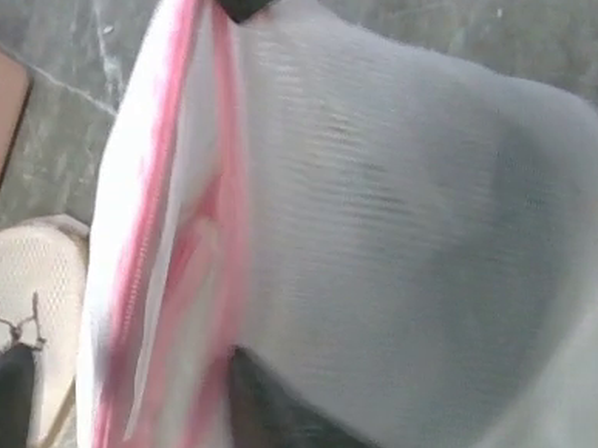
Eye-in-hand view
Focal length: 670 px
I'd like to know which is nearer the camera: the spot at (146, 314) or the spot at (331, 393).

the spot at (146, 314)

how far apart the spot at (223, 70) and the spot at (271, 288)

roughly 2 inches

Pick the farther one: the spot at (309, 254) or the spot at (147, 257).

the spot at (309, 254)

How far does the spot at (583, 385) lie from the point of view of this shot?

roughly 10 inches

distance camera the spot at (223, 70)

roughly 6 inches

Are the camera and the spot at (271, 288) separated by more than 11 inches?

no

